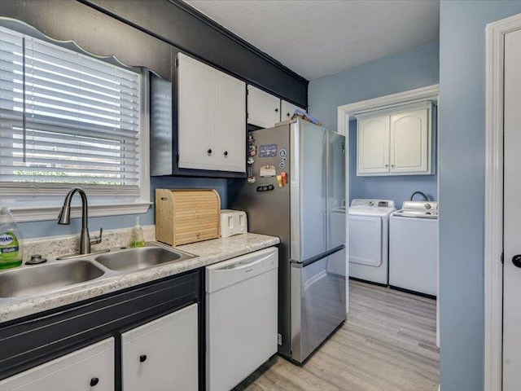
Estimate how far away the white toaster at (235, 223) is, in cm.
209.4
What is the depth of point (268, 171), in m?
2.064
